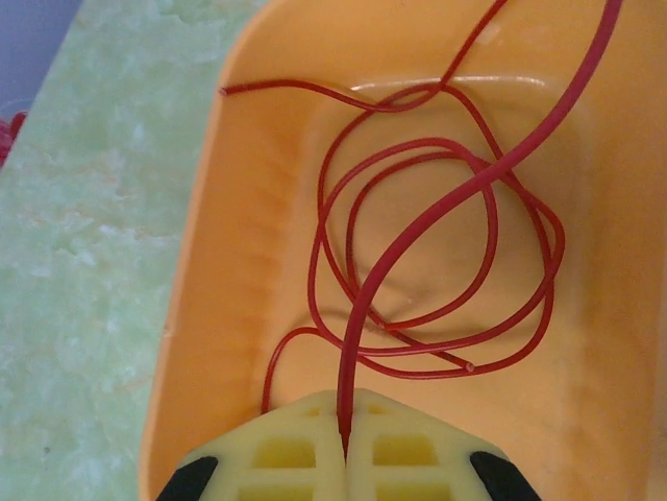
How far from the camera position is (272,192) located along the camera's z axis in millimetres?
204

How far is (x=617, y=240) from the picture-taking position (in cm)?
13.5

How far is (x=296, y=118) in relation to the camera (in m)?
0.209

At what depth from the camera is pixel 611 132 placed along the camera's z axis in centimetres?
15.0

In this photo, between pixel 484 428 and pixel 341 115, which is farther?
pixel 341 115

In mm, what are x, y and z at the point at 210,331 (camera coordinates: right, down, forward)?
(-54, 34, 175)

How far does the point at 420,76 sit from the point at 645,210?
119mm

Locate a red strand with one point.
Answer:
(360,314)

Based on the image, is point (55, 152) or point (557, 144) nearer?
point (557, 144)

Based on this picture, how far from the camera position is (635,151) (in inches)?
5.08

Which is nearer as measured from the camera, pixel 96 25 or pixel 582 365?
pixel 582 365

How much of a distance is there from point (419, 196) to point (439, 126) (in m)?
0.035

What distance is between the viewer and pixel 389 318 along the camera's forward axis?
0.190 meters

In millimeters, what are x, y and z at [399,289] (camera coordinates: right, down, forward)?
(30, 18, 190)

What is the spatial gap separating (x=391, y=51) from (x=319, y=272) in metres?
0.111

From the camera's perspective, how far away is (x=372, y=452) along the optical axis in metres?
0.066

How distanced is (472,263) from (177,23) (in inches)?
10.27

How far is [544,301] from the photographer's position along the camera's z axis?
16.6cm
